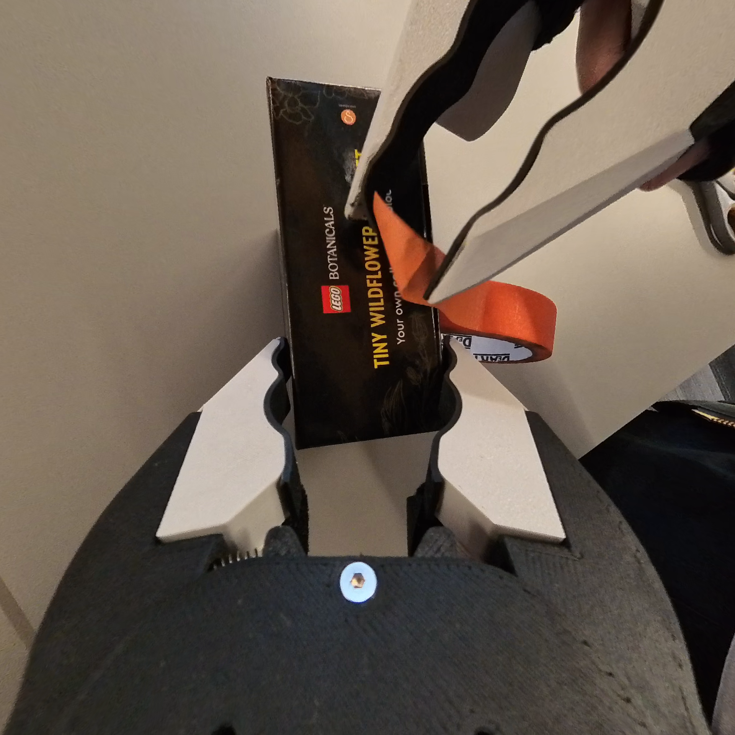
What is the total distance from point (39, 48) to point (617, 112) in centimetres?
31.6

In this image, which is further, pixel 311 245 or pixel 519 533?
pixel 311 245

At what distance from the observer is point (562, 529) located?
0.061 metres

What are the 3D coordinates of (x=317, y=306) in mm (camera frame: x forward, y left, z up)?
(108, 17, 22)

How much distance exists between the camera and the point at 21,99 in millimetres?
186

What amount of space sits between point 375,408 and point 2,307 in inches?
9.07

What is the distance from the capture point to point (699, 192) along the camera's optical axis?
12.34 inches

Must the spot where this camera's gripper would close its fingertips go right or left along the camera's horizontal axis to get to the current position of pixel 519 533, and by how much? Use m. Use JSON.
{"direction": "right", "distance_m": 0.030}

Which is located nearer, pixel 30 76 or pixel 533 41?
pixel 533 41

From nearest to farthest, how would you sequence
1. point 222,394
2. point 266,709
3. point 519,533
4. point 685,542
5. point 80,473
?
point 266,709 → point 519,533 → point 222,394 → point 80,473 → point 685,542

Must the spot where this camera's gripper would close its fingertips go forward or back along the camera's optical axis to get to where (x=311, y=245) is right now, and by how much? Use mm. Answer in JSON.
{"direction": "back", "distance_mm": 44}

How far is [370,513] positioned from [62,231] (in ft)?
0.880

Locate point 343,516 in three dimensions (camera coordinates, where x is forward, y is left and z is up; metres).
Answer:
(0.218, 0.017, -0.105)

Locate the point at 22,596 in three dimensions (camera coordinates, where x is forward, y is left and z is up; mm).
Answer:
(174, 195, -129)

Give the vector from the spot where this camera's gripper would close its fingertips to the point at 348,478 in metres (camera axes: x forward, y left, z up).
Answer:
(0.067, 0.013, -0.093)

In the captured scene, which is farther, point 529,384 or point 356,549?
point 529,384

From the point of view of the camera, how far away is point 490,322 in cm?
14.5

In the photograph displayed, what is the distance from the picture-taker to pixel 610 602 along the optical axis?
5.1 centimetres

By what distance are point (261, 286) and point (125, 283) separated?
0.081 m

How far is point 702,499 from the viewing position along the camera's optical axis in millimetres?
231

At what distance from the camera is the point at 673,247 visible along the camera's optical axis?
0.304m

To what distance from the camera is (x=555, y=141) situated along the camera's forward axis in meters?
0.069

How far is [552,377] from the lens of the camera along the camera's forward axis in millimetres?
265

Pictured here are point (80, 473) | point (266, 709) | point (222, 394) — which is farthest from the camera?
point (80, 473)

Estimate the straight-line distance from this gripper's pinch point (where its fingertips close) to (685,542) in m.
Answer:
0.276

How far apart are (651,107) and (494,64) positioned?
0.193 ft

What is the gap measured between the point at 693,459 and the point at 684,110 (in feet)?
1.025
